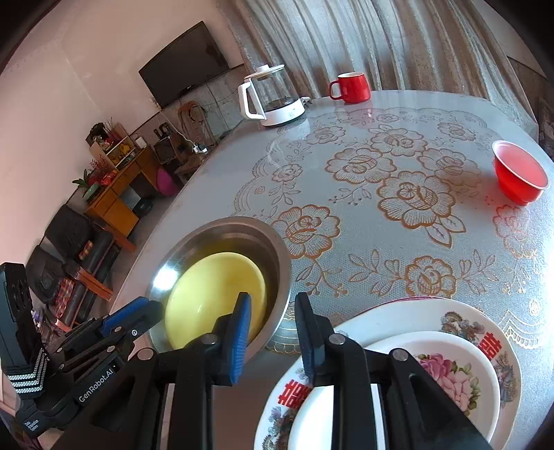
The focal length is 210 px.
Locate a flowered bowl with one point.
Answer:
(447, 377)

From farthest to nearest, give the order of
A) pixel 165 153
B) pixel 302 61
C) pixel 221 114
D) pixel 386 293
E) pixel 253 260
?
pixel 165 153
pixel 221 114
pixel 302 61
pixel 253 260
pixel 386 293

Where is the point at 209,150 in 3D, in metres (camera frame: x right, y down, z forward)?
(-0.642, -0.934, 1.968)

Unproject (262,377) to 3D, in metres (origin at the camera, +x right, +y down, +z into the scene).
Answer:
(-0.009, 0.123, 0.166)

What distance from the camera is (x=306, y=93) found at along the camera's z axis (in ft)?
4.723

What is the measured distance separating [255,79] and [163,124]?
2265mm

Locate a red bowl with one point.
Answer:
[519, 177]

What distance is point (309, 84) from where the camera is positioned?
1349 millimetres

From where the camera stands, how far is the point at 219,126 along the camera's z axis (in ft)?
6.416

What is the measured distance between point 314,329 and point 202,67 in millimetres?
2232

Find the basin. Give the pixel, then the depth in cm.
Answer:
(277,249), 18.5 cm

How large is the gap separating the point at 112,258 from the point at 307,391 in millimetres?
2857

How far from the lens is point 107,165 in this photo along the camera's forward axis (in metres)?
2.065

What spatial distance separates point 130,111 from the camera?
1.912 meters

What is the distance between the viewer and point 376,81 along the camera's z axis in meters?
1.143

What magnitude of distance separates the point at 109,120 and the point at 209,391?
350.7cm

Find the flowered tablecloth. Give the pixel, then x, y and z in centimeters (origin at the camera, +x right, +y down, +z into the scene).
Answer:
[398, 180], at (17.6, -8.5, 25.0)

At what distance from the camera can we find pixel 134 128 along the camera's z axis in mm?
2146

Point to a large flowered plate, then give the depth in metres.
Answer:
[416, 315], 0.117 metres

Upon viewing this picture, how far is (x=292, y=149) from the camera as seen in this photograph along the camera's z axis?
1.347 ft

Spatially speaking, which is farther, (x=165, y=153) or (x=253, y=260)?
(x=165, y=153)

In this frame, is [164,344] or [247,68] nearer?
[164,344]
